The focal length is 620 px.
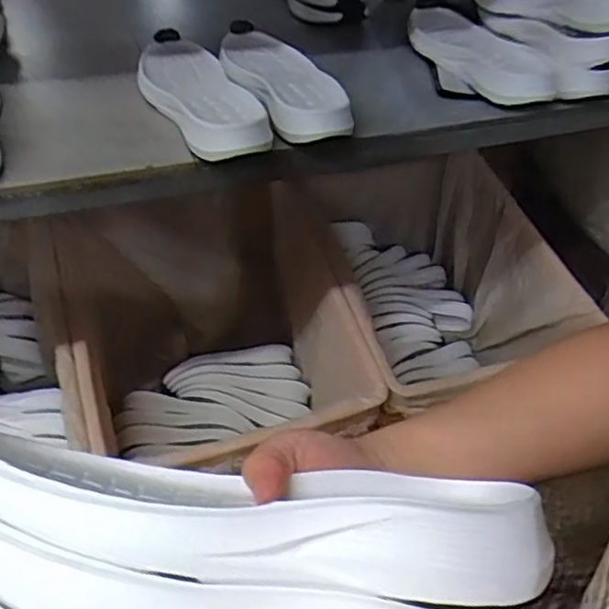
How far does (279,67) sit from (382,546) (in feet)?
2.177

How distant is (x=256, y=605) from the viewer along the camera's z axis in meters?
0.241

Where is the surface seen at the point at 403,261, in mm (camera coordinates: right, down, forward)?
(249, -108, 1575)

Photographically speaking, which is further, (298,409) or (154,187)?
(298,409)

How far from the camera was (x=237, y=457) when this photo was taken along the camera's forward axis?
0.941 m

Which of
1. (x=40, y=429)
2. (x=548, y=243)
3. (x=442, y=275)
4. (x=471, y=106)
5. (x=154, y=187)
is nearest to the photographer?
(x=154, y=187)

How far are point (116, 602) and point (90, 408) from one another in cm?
73.6

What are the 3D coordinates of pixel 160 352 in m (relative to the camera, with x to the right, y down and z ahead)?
(-0.307, 0.103, 1.338)

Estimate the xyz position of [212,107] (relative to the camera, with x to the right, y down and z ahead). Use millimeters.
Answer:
(-101, -217, 687)

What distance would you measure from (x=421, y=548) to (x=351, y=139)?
535mm

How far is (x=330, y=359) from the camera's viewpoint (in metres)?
1.117

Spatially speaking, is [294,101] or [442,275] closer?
[294,101]

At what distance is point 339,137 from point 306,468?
44.7 cm

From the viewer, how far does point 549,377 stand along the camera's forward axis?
1.253 ft

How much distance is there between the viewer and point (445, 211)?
1.436 meters

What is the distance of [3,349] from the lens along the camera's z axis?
3.872 feet

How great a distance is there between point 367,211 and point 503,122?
2.234ft

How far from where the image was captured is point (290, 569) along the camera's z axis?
0.248m

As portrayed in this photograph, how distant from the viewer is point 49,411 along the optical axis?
1103mm

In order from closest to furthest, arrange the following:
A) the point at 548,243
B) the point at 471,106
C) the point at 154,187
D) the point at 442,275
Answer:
1. the point at 154,187
2. the point at 471,106
3. the point at 548,243
4. the point at 442,275

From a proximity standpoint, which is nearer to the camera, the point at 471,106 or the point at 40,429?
the point at 471,106

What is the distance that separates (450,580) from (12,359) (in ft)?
3.666

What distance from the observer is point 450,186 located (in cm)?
134.5
